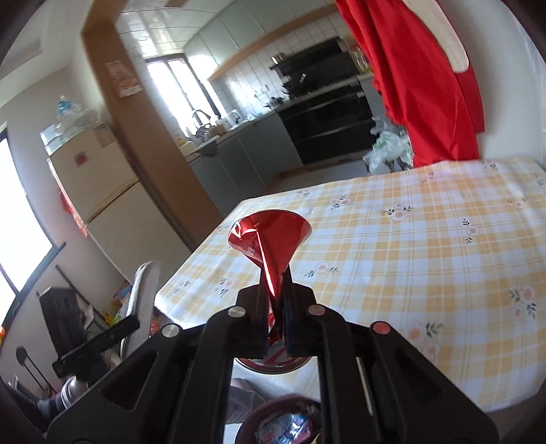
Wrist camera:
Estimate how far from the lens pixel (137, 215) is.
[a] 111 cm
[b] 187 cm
[a] 111 cm
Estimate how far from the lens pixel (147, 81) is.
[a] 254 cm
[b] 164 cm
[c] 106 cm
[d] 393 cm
[b] 164 cm
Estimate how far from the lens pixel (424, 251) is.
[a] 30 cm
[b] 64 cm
[a] 30 cm
